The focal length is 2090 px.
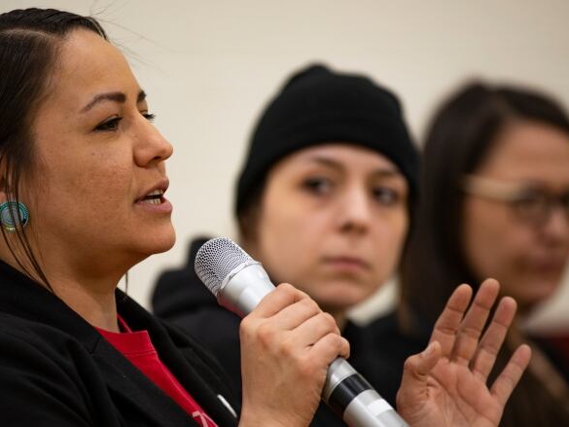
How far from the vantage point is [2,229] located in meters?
2.89

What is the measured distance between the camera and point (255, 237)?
5183mm

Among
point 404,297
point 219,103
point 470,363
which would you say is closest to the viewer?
point 470,363

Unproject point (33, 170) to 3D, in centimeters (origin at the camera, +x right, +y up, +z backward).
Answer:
(-34, 6, -284)

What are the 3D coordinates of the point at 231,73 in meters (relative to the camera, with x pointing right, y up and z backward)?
(-0.21, 0.55, -8.20)

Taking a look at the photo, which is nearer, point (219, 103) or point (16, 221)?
point (16, 221)

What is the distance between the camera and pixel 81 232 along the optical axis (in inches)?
114

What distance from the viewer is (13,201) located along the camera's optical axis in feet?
9.41

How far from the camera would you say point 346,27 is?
8481mm

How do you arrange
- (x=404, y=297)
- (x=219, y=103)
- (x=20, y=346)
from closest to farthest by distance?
(x=20, y=346) → (x=404, y=297) → (x=219, y=103)

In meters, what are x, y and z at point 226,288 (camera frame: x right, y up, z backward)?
(-0.08, -0.10, -2.89)

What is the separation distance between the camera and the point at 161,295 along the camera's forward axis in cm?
503

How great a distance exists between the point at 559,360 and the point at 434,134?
0.89 m

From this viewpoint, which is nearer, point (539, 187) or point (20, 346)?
point (20, 346)

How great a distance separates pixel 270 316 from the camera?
2738 mm

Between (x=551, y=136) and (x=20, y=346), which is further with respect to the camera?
(x=551, y=136)

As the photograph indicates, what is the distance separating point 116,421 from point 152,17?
11.2 ft

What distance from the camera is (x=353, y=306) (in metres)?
5.00

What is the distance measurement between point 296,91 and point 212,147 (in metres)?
2.62

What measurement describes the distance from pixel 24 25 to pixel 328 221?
194 centimetres

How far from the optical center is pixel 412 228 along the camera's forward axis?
5388 mm

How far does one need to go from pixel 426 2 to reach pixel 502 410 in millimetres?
5416

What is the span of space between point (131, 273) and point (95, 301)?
167 inches
